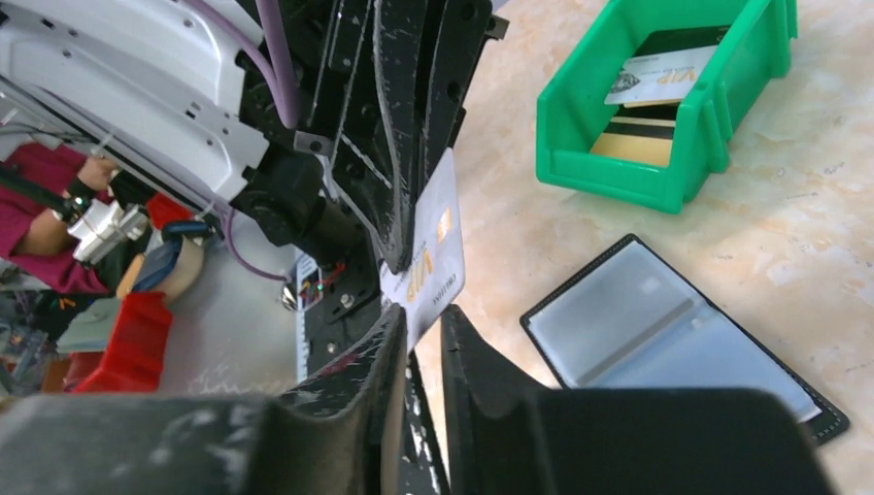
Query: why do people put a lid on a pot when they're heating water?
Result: it keeps the heat in so the water boils faster.
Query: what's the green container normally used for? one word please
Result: storage
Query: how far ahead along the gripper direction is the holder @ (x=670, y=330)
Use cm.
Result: 5.2 cm
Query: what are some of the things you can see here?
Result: cards, a green bin, a clear-windowed holder, robot grippers
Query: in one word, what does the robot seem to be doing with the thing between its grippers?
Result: handover
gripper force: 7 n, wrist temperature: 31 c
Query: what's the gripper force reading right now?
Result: 7 n
